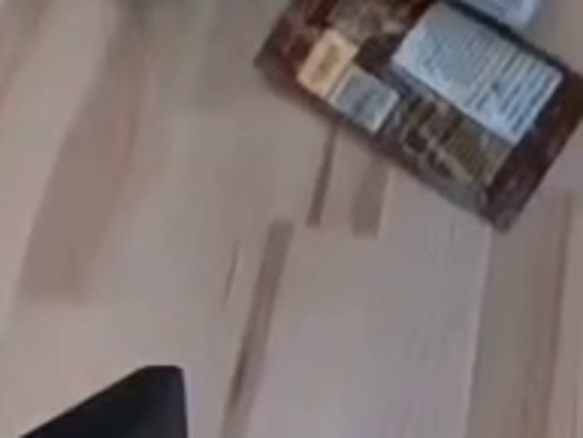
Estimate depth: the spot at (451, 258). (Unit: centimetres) 37.6 cm
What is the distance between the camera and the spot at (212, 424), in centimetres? 35.5 cm
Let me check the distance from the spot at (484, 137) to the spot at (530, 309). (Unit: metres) 0.073 m
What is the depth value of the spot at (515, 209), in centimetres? 38.3 cm
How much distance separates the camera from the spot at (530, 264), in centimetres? 37.4 cm
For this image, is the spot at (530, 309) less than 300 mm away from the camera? no
